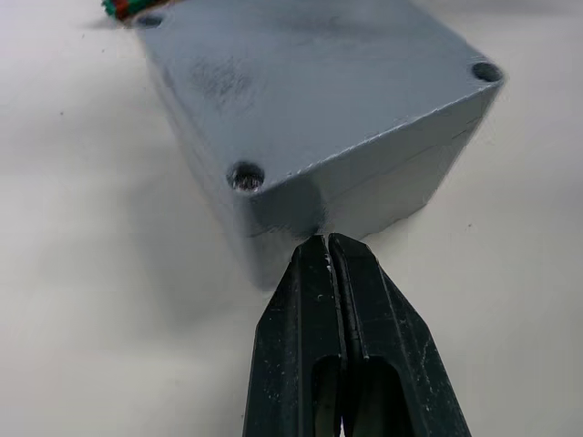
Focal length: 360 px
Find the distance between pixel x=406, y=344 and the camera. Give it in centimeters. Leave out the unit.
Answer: 6.0
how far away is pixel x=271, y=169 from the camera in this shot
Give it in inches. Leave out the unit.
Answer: 2.8
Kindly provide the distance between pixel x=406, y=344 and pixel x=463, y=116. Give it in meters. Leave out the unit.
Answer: 0.064
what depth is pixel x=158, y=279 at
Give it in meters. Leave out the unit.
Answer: 0.127
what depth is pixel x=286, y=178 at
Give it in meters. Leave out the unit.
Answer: 0.072
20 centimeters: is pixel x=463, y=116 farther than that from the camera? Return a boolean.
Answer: false
